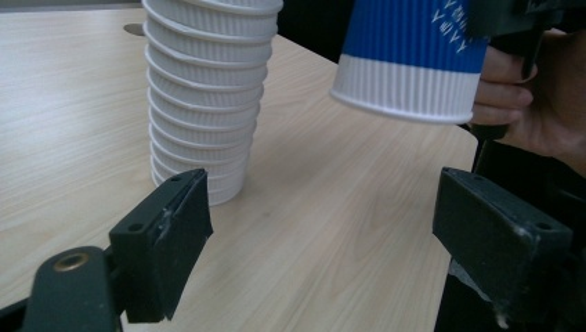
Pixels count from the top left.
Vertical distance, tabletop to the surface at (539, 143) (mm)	115
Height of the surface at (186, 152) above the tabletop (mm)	54
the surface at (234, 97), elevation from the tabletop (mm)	100
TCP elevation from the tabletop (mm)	122
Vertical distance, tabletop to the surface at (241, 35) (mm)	138
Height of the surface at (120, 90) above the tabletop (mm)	0
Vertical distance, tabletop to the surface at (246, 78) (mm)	112
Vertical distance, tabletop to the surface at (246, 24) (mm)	144
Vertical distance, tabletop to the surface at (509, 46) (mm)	171
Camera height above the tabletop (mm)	196
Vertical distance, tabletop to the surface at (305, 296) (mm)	0
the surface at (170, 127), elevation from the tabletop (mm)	70
